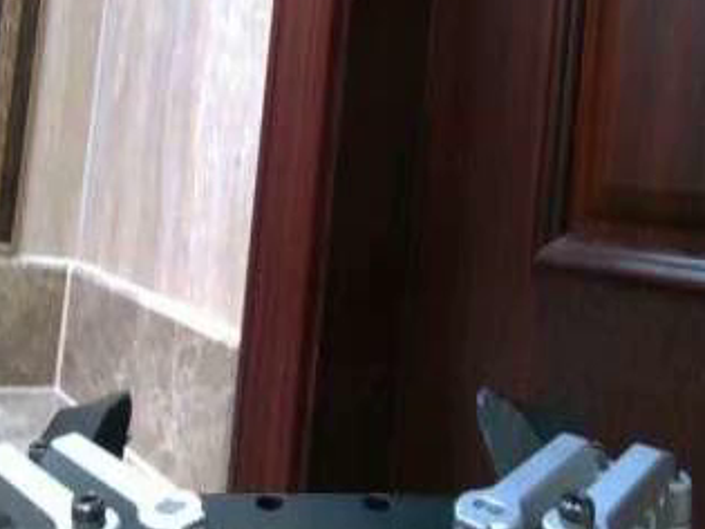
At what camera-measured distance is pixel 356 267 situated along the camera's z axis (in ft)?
1.805

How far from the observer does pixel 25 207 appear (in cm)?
80.0

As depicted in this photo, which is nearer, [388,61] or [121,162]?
[388,61]

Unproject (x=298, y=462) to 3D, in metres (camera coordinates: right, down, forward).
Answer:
(-0.039, 0.103, 0.522)

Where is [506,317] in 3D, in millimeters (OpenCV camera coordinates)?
(105, 26, 524)

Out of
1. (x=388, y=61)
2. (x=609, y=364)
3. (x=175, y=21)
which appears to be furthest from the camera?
(x=175, y=21)

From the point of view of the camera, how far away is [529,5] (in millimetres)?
534

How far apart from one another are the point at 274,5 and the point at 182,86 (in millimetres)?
164

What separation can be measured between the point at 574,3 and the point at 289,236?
0.762ft

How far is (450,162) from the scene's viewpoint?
1.856ft

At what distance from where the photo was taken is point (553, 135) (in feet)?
1.684

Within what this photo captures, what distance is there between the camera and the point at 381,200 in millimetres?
561

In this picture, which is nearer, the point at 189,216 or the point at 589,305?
the point at 589,305

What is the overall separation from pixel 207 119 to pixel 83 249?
0.773 ft

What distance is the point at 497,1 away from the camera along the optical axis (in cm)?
55.1

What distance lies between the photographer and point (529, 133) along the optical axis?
1.724ft

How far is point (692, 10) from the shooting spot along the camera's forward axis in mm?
462

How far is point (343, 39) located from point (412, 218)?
120mm

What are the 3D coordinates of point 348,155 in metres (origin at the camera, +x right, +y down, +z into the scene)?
(-0.004, -0.062, 0.543)

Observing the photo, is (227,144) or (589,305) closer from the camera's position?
(589,305)

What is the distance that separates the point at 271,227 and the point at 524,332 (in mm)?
184

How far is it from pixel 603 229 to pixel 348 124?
0.599ft

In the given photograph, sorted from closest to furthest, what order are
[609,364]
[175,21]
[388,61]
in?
[609,364] < [388,61] < [175,21]
